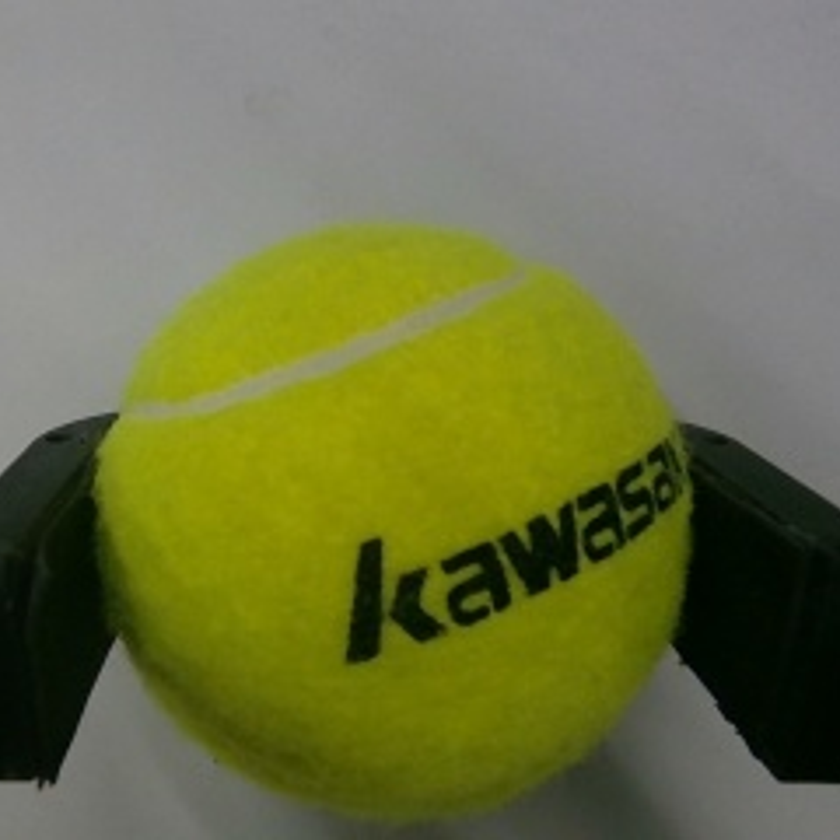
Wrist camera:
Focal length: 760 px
1. The tennis ball at column 393, row 491 less wide than 13 centimeters?
Yes.
2. Estimate the distance between the camera and the tennis ball at column 393, row 491. (in cm) Digits only.
6.5
